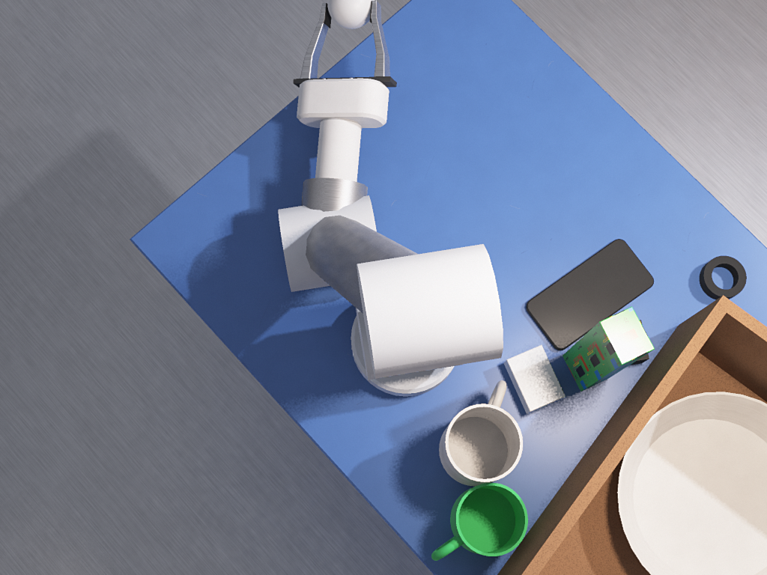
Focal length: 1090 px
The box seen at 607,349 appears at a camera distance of 1.11 m.
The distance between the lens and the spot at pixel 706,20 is 2.19 m.
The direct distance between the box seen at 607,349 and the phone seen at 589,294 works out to 0.21 m.
